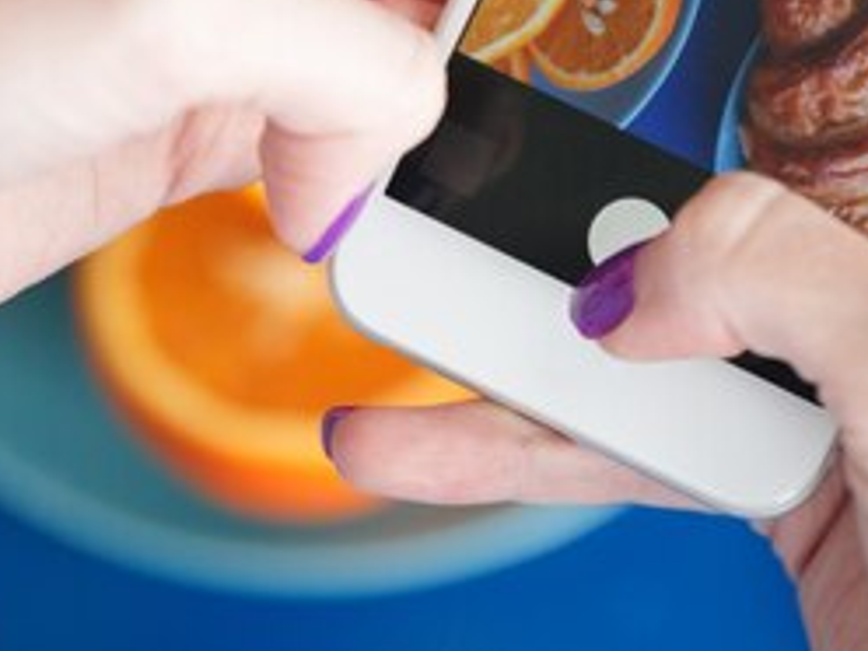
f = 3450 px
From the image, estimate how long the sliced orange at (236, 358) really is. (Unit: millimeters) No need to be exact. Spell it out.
Sixty millimetres
